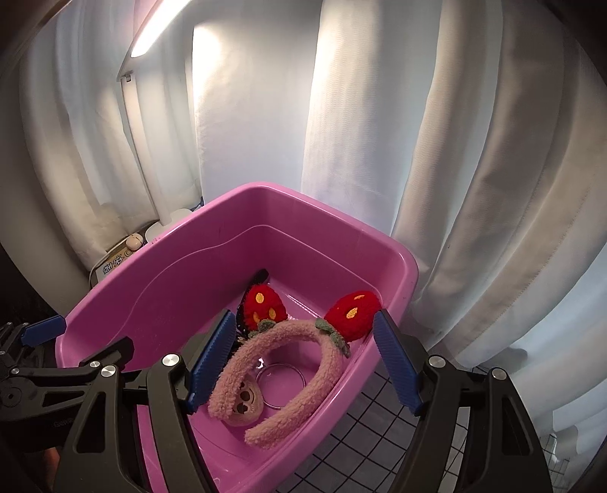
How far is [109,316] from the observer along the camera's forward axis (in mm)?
195

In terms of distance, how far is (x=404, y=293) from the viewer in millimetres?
193

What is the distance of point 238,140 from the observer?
301 mm

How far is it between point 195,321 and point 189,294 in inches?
2.23

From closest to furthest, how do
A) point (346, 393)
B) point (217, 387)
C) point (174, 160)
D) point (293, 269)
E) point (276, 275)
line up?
1. point (346, 393)
2. point (217, 387)
3. point (293, 269)
4. point (276, 275)
5. point (174, 160)

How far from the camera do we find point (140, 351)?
0.812 feet

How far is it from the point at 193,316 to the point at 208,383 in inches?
11.16

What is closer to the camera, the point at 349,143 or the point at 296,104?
the point at 349,143

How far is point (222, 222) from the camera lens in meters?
0.29

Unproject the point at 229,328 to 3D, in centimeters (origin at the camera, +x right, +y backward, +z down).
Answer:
(-3.6, -10.4, 3.3)

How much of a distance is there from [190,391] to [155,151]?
1.704ft

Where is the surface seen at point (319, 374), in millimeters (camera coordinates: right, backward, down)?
(12, -182, 98)

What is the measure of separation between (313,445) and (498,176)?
0.25 m

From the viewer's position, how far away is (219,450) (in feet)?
0.74

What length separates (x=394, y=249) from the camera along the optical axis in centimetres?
23.0

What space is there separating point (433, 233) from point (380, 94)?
14.6cm

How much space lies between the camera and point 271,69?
239mm

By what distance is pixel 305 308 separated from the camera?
1.267 ft

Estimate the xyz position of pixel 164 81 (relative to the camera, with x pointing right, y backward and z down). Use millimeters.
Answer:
(-297, -318, -374)

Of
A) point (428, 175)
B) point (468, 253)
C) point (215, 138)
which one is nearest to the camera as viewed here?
point (428, 175)

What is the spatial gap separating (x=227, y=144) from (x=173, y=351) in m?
0.33

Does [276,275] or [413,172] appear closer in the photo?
[413,172]

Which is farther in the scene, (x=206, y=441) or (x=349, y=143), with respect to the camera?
(x=206, y=441)
